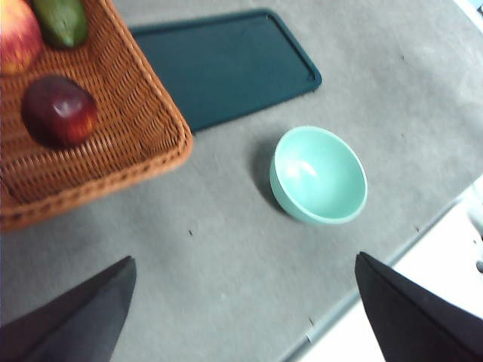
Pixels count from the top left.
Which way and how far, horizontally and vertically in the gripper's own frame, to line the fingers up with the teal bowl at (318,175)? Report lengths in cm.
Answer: 9.3 cm to the right; 7.9 cm down
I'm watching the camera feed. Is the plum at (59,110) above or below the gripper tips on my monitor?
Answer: above
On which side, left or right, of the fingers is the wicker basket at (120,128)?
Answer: left
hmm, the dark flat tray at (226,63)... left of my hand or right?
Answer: left
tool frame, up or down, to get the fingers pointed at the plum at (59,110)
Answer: up
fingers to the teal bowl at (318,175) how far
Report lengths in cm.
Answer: 34.3 cm
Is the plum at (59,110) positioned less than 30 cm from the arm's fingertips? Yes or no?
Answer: yes
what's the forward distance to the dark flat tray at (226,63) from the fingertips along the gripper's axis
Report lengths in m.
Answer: 0.404 m
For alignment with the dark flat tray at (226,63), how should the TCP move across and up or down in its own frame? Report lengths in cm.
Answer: 3.0 cm to the left; 5.7 cm up
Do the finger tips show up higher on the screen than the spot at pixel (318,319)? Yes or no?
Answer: yes
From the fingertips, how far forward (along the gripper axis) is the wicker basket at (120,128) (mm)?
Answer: 266 mm
